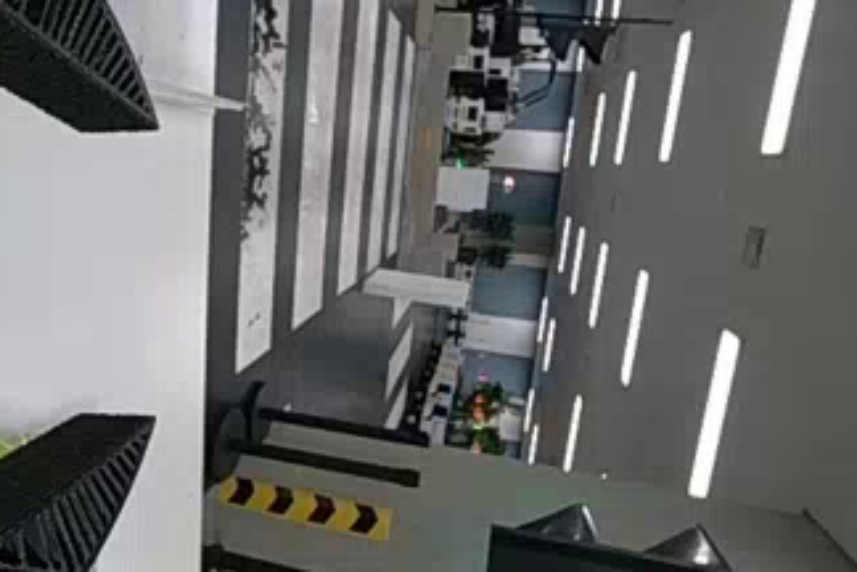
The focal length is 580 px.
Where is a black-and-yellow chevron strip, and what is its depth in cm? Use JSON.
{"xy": [300, 507], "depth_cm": 248.3}
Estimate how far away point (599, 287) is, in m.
8.116
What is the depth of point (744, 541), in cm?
246.8
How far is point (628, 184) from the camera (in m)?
7.377
